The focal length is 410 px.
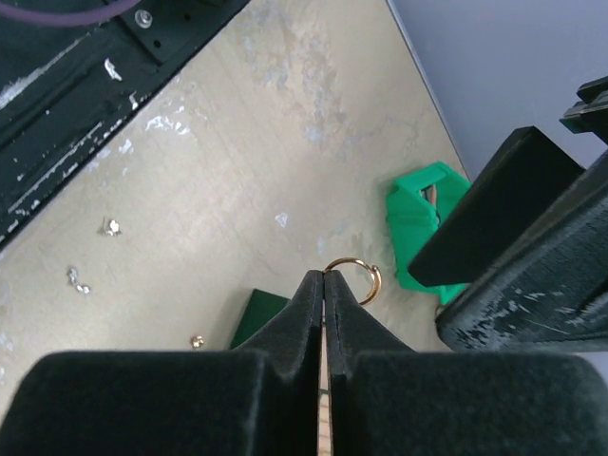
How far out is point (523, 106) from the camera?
24.92 inches

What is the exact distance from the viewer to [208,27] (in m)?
0.39

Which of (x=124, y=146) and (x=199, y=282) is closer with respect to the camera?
(x=124, y=146)

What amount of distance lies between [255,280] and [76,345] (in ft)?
0.57

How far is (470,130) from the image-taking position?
2.386 feet

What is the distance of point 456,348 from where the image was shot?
4.31 inches

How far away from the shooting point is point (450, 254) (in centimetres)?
16.4

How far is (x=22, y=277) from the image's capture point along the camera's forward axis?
12.26 inches

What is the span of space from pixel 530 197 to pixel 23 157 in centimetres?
32.6

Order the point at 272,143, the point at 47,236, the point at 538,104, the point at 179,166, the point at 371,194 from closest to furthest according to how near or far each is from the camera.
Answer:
the point at 47,236 → the point at 179,166 → the point at 272,143 → the point at 371,194 → the point at 538,104

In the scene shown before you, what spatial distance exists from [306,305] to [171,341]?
0.32m

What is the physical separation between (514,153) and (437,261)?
5.2 centimetres

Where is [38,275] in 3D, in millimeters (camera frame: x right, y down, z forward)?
(-198, 36, 318)

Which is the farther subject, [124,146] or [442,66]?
[442,66]

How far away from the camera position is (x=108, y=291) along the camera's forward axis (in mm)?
352

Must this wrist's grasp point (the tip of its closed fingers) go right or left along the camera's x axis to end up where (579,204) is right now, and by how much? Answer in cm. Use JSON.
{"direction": "right", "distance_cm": 5.8}

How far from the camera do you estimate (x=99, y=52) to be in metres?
0.33

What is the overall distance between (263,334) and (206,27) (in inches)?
14.72

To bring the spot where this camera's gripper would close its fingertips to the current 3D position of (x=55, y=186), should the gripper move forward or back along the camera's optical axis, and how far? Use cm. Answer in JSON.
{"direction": "forward", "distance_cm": 17.1}

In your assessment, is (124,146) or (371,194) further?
(371,194)

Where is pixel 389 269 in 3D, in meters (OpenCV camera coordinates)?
(0.127, 0.062, 0.606)

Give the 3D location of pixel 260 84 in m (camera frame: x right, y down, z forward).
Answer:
(-0.044, -0.150, 0.437)

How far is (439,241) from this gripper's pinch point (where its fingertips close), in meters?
0.05

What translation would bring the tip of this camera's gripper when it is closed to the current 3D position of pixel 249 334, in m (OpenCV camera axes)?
(-0.062, 0.090, 0.269)

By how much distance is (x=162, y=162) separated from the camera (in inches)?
14.76

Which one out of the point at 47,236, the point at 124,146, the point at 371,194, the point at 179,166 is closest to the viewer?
the point at 47,236

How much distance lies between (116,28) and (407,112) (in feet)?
1.34
